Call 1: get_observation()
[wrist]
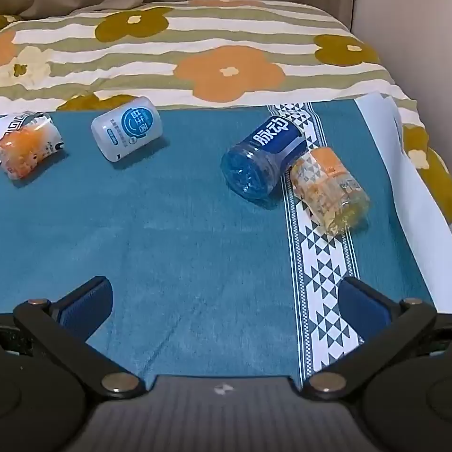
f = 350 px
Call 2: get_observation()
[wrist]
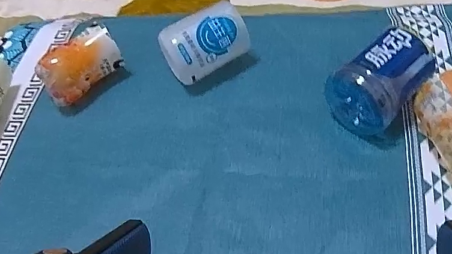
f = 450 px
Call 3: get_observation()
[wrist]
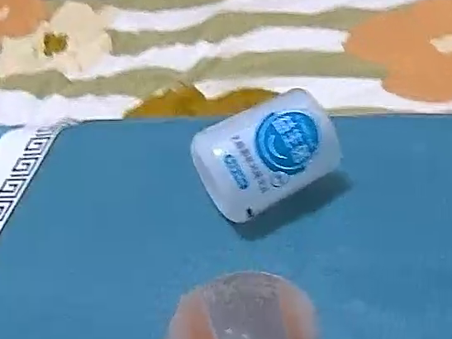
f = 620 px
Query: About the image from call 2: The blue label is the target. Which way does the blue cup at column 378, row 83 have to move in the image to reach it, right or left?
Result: left
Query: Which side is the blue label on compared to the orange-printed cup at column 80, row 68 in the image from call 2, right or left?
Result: right
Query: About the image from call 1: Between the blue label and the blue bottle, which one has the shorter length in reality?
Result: blue label
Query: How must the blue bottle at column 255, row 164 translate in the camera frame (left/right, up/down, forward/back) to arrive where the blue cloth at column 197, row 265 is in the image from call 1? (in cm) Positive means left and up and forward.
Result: [5.9, -10.1, -1.5]
